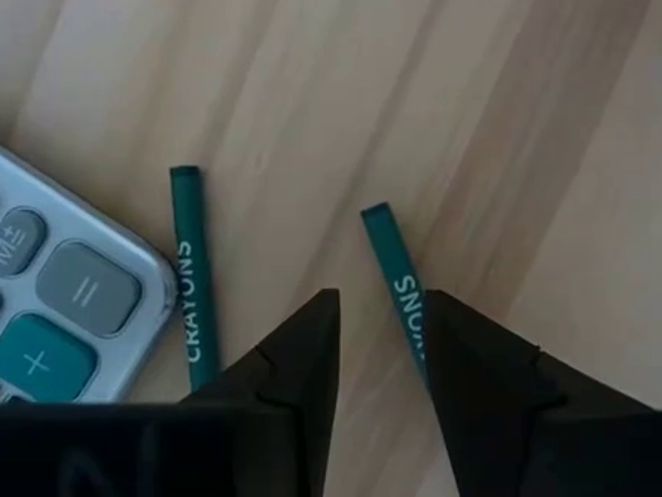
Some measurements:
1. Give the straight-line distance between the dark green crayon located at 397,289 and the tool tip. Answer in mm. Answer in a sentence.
The Euclidean distance from the gripper fingertips to the dark green crayon located at 397,289 is 13 mm.
